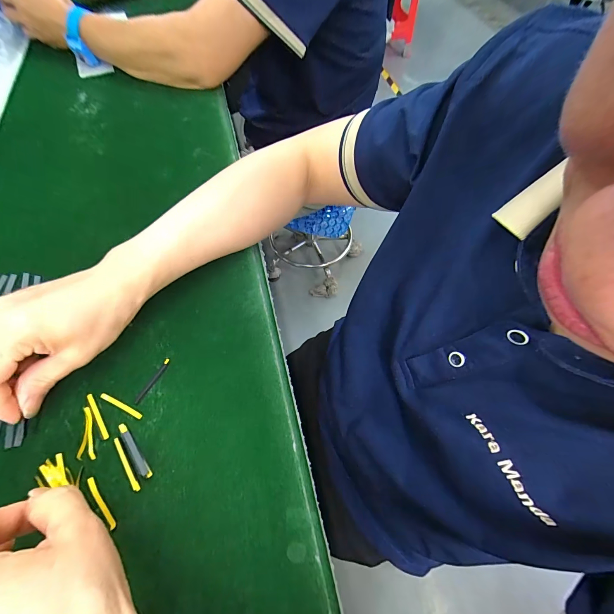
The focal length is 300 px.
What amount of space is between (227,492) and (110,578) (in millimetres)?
81

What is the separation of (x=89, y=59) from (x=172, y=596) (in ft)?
2.31

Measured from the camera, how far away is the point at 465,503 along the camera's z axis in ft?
0.76

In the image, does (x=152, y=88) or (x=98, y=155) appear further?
(x=152, y=88)

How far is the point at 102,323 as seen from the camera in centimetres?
22.0

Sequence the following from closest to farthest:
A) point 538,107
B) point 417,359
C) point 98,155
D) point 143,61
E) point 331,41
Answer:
1. point 538,107
2. point 417,359
3. point 98,155
4. point 143,61
5. point 331,41

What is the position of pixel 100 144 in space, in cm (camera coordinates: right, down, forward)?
(-27.1, -21.3, 39.5)

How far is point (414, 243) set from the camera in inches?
10.14

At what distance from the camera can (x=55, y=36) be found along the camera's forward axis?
49.9 centimetres

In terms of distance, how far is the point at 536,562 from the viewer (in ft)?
0.60

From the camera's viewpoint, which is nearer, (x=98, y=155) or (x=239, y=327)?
(x=239, y=327)

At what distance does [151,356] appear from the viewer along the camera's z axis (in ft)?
0.84

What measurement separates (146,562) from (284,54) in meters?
0.66

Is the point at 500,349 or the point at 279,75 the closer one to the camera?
the point at 500,349

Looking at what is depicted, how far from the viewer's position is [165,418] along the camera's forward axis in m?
0.23

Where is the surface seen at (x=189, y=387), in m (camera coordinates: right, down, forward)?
(-0.096, 0.066, 0.245)

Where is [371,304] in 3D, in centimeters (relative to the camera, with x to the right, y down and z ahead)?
(6.6, -0.2, 31.1)

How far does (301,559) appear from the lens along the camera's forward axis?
0.20 meters

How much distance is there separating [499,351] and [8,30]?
0.91 meters

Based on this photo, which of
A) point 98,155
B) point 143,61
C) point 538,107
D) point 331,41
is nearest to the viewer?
point 538,107

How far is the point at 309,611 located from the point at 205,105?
56.2 cm

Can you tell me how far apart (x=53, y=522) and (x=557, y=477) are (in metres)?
0.27

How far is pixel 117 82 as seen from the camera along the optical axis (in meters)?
0.48
